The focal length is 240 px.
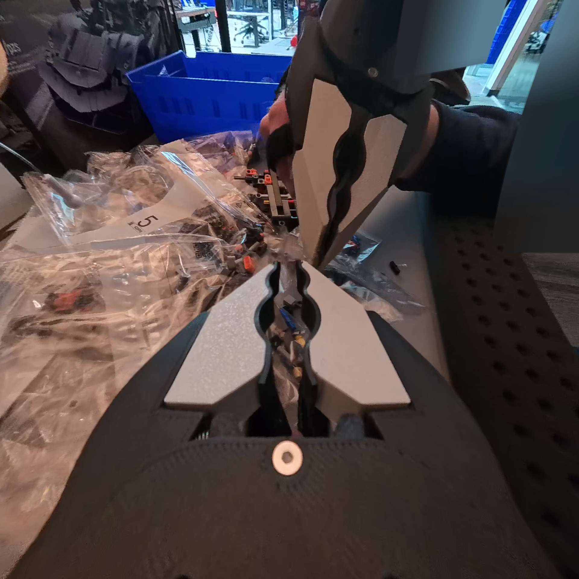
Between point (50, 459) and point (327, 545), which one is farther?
point (50, 459)

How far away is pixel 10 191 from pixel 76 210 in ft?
0.681

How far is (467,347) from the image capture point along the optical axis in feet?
0.655

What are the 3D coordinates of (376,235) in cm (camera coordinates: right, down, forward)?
(11.1, -6.8, 30.9)

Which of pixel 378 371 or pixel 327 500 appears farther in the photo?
pixel 378 371

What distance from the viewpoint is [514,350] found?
19.4cm

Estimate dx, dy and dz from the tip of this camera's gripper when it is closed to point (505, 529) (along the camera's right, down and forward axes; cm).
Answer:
(3.8, 5.8, -10.8)

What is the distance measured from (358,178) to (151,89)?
1.471ft

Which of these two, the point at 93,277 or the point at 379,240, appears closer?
the point at 93,277

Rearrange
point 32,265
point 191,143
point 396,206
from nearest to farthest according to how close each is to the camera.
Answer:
1. point 32,265
2. point 396,206
3. point 191,143

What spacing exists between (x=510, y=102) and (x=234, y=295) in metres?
4.540

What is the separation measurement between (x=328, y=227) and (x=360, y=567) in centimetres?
12.6

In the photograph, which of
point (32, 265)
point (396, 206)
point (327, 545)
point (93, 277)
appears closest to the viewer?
point (327, 545)

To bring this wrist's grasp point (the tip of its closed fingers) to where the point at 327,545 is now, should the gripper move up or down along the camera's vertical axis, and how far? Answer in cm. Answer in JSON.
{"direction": "down", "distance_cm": 5.6}

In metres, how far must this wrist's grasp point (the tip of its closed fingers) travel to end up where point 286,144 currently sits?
0.080

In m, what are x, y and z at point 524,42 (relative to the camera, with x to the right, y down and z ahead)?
(2.706, -2.849, 2.800)

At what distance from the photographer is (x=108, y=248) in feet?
0.703

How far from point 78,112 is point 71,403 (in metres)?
0.412

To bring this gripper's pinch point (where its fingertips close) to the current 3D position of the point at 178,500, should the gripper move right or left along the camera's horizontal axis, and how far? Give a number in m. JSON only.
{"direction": "left", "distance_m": 0.020}

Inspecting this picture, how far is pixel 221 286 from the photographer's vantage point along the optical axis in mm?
238

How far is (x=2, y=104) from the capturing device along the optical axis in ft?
0.945

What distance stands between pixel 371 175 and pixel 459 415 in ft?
0.419

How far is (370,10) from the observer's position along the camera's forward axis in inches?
5.34

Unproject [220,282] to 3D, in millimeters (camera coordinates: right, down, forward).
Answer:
(-69, -7, 241)

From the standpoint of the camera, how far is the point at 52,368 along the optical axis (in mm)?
193

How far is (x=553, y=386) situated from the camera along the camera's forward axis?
0.580ft

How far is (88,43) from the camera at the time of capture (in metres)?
0.348
